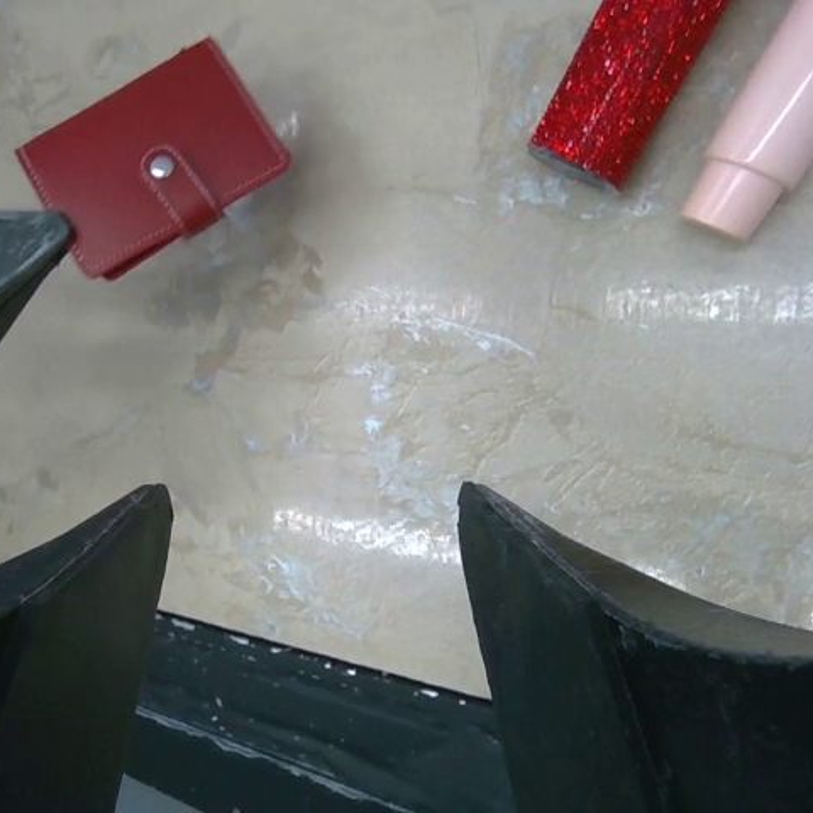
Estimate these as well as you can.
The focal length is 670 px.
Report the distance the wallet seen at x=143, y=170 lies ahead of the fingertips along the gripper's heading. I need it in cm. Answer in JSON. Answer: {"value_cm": 18.2}
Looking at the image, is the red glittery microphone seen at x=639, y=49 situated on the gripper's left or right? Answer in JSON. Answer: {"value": "right"}
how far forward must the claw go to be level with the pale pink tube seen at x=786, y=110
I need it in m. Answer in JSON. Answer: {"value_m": 0.125}
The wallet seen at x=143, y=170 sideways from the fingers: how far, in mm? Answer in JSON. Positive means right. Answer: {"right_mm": -74}
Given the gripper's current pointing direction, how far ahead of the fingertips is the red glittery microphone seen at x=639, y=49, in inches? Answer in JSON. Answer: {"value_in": 6.2}
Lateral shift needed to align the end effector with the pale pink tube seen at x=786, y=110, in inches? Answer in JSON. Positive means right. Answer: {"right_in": 5.9}
